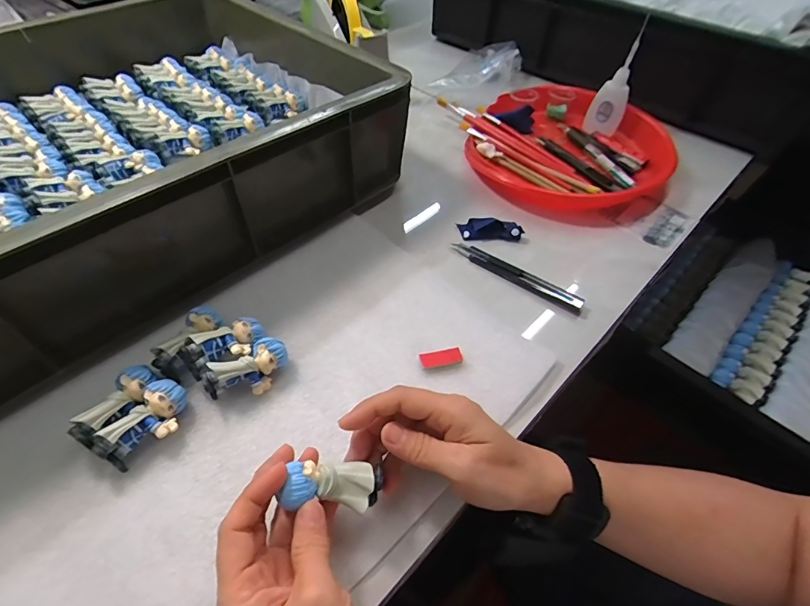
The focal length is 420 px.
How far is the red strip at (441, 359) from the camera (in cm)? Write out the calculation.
Edge pixels: (420, 362), (462, 354)
Physical span ≈ 3.6 cm
Span in the image = √((462 − 420)² + (362 − 354)²) = 43 px
Distance from the camera = focal length × physical span ÷ span in the image = 420 × 3.6 ÷ 43 = 35.2 cm
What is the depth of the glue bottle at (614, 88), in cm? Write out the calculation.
Edge pixels: (650, 14), (596, 133)
Physical span ≈ 16.4 cm
Span in the image = √((650 − 596)² + (133 − 14)²) = 131 px
Distance from the camera = focal length × physical span ÷ span in the image = 420 × 16.4 ÷ 131 = 52.6 cm
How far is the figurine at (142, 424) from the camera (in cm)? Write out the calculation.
Edge pixels: (106, 459), (183, 387)
Physical span ≈ 7.4 cm
Span in the image = √((183 − 106)² + (459 − 387)²) = 105 px
Distance from the camera = focal length × physical span ÷ span in the image = 420 × 7.4 ÷ 105 = 29.6 cm
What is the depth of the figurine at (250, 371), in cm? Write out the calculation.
Edge pixels: (204, 389), (287, 352)
Physical span ≈ 7.0 cm
Span in the image = √((287 − 204)² + (389 − 352)²) = 91 px
Distance from the camera = focal length × physical span ÷ span in the image = 420 × 7.0 ÷ 91 = 32.3 cm
